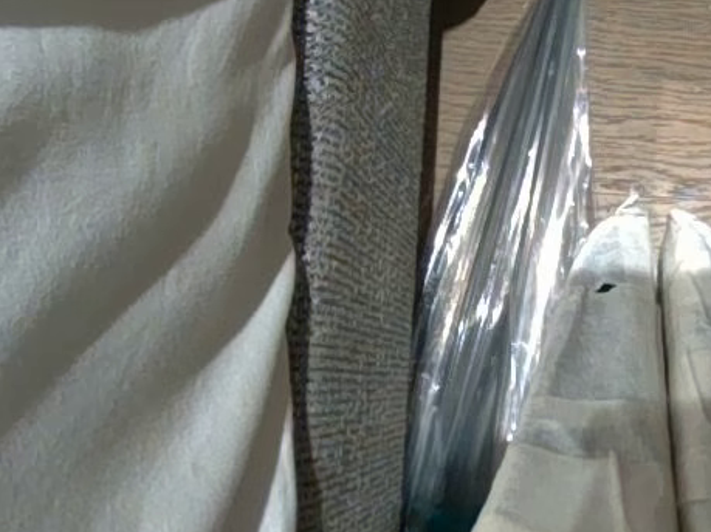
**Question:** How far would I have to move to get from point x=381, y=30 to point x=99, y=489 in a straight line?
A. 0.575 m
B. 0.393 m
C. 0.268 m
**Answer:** C. 0.268 m

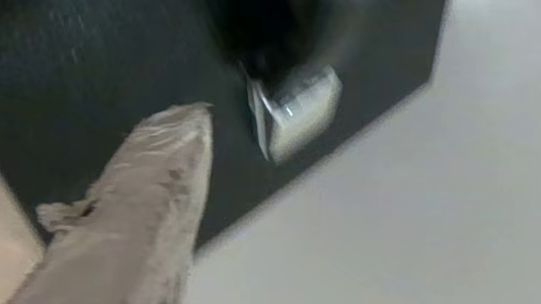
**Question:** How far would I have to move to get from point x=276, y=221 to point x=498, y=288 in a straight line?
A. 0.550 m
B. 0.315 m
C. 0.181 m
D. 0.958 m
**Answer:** C. 0.181 m

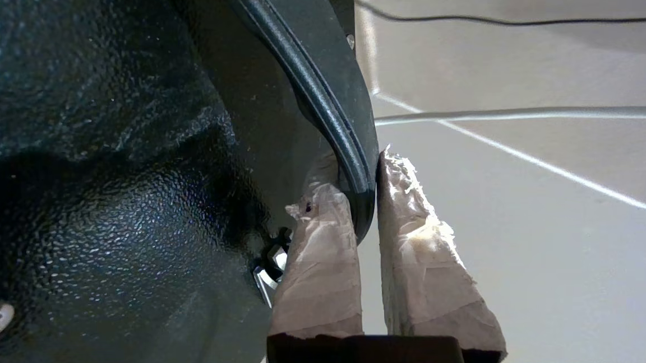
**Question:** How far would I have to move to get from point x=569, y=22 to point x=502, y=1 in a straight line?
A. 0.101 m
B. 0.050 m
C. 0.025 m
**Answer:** B. 0.050 m

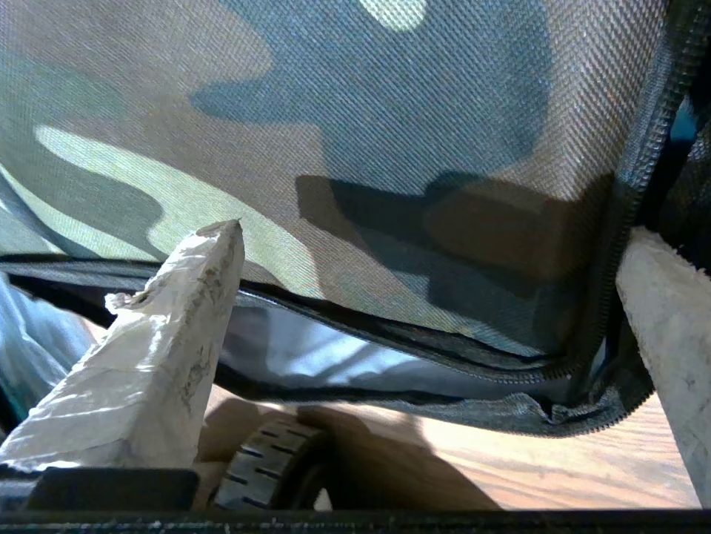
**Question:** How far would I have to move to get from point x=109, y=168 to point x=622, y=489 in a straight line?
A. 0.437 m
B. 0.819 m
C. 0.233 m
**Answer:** A. 0.437 m

